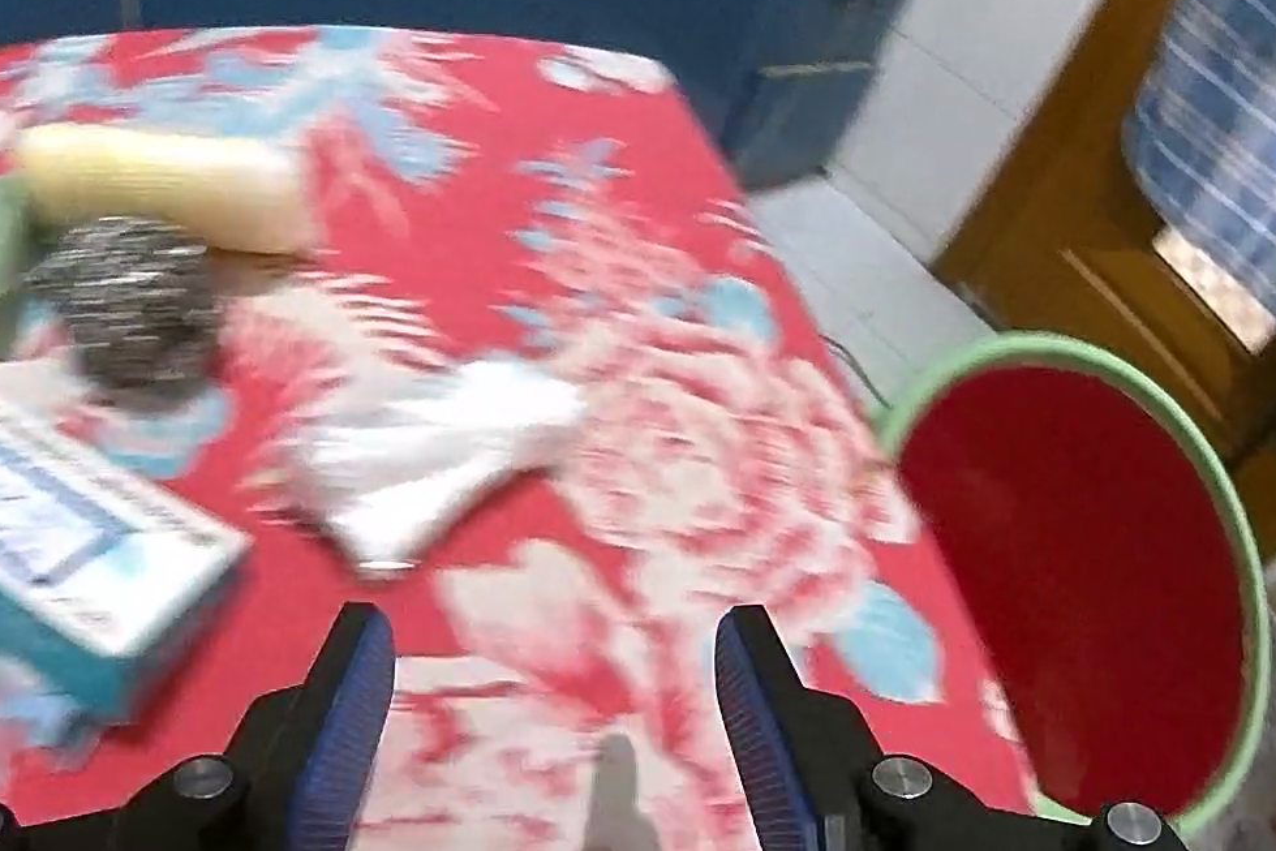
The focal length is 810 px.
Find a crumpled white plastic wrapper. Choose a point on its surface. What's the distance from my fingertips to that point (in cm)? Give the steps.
Where the fingertips would meet: at (560, 623), depth ~ 13.1 cm
Crumpled white plastic wrapper: at (437, 455), depth ~ 18.3 cm
Ahead = object depth - fingertip depth = 18.3 - 13.1 = 5.2 cm
Right of the fingertips ~ -2.8 cm
Down from the fingertips ~ -2.5 cm
Distance = sqrt(ahead**2 + right**2 + down**2) = sqrt(5.2**2 + (-2.8)**2 + (-2.5)**2) = 6.4 cm
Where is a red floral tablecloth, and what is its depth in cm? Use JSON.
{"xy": [579, 461], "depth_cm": 22.1}
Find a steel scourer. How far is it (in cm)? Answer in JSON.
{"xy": [137, 302], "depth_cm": 18.0}
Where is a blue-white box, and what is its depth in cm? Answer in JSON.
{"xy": [38, 540], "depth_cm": 13.5}
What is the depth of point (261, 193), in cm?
20.1
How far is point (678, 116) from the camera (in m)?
0.360
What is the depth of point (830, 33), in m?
1.119
